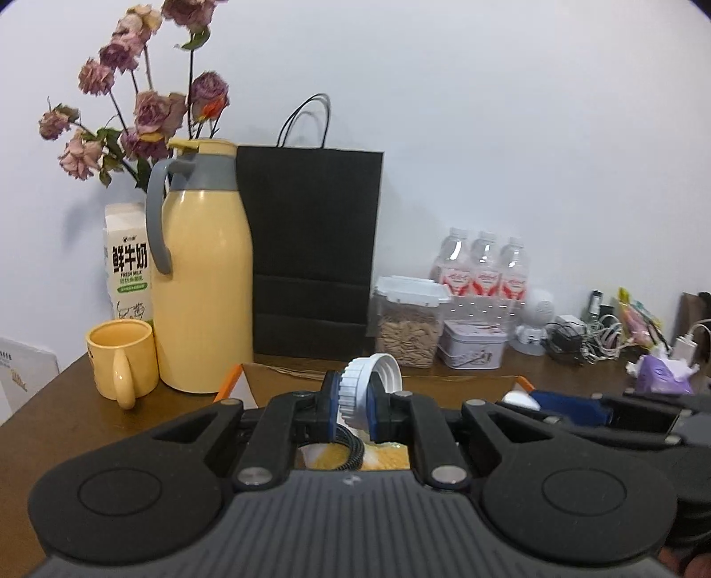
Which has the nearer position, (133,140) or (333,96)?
(133,140)

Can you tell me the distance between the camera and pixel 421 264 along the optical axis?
0.624 meters

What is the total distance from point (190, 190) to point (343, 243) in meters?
0.235

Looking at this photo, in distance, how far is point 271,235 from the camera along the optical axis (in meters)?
0.489

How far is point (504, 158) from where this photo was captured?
1.872ft

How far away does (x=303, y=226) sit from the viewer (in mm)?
485

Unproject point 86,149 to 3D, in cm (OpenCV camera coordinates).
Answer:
(-37.5, -20.8, 31.8)

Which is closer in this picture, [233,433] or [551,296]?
[233,433]

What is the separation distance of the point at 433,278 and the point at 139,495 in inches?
23.81

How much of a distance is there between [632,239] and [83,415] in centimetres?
114.1

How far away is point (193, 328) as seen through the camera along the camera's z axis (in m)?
0.361

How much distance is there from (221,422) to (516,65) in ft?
2.537

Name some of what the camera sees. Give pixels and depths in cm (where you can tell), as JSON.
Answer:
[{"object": "tabletop", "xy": [67, 414]}, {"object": "white lid", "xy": [355, 390], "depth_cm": 13.4}]

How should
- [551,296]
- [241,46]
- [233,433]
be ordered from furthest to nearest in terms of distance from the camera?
[551,296] > [241,46] > [233,433]

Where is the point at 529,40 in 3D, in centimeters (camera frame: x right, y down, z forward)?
(38.6, -56.4, 48.8)

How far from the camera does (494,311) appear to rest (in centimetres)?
60.1

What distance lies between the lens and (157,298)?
1.160 feet

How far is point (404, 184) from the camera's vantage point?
580mm
